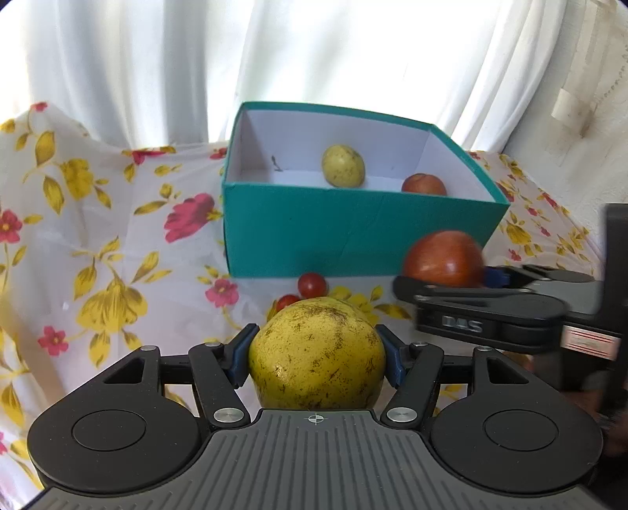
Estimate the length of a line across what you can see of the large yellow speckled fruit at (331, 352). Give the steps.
Actual size ~ 5.3 cm
Endpoints: (248, 355), (385, 351)
Apparent size = sqrt((385 - 248)**2 + (355 - 351)**2) = 137 px
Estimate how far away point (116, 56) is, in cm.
29.9
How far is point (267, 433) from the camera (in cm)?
5.5
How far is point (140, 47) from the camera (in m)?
0.310
